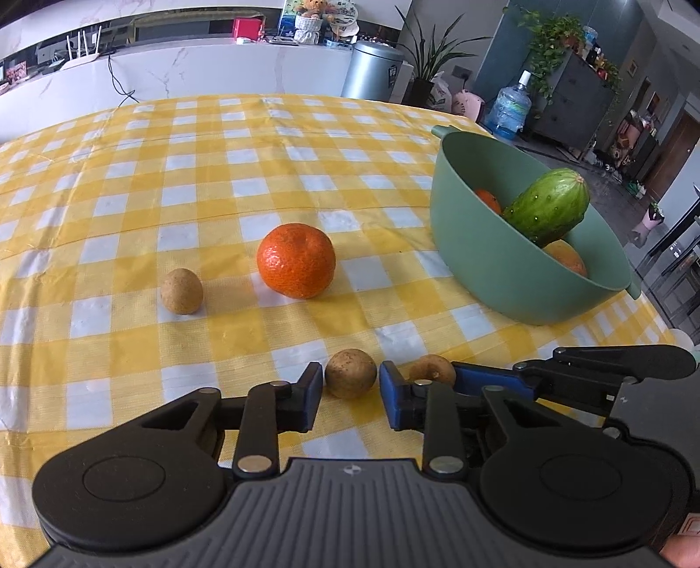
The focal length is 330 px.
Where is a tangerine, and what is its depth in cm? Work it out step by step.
Pixel: (295, 259)
Endpoints: (258, 247), (334, 273)
Size in pixels = sqrt((334 - 258)**2 + (273 - 247)**2) = 80 px
Actual size ~ 4.6 cm
Depth = focal length * actual size / size in pixels = 330 * 4.6 / 80 = 19.0 cm
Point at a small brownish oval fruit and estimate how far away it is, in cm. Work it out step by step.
Pixel: (351, 369)
Endpoints: (351, 348), (351, 397)
Size in pixels = 397 - 348 = 49 px
Actual size ~ 2.5 cm
Depth = focal length * actual size / size in pixels = 330 * 2.5 / 49 = 16.8 cm
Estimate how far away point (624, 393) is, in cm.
9.5
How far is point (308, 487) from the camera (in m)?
0.052
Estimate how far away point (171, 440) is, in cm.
6.1
